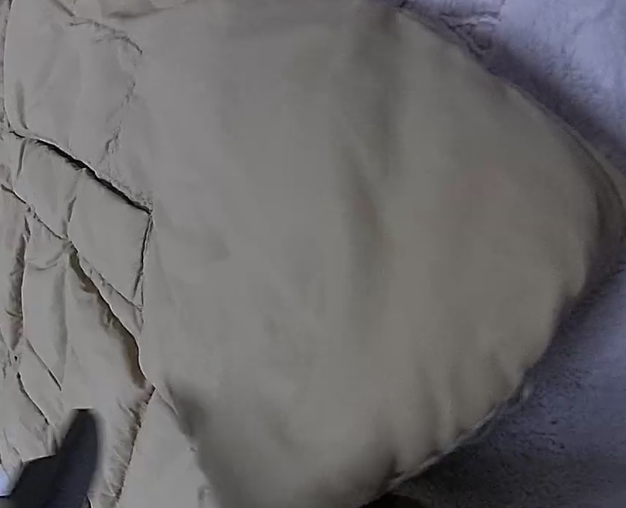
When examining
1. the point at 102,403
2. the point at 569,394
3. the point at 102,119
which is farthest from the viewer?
the point at 102,403

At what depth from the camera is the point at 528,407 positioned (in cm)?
9.1

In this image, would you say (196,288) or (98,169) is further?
(98,169)

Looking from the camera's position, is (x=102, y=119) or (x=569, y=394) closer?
(x=569, y=394)

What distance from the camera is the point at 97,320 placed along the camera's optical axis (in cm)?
15.5

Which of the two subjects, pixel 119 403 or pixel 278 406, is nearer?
pixel 278 406

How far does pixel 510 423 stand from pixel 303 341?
5.3cm

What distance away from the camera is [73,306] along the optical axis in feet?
0.55

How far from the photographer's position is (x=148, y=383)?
0.13 m

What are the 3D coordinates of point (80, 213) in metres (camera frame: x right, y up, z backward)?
(-0.083, 0.016, -0.152)

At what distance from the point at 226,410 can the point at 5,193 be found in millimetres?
194

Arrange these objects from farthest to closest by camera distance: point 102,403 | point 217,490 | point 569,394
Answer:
point 102,403 > point 217,490 > point 569,394

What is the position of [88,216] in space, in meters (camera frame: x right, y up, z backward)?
(-0.078, 0.014, -0.149)

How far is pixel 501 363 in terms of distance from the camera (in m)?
0.07

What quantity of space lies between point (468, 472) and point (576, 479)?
2.9 cm

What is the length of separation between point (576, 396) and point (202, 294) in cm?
9.0

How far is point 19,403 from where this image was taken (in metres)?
0.25

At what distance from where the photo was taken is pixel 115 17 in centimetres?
11.5

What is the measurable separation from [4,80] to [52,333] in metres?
0.13

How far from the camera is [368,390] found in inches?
3.15

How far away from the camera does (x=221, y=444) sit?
0.11 meters

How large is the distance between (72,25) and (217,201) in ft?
0.34

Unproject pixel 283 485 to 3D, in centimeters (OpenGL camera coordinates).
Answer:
(-0.5, -5.1, -9.3)
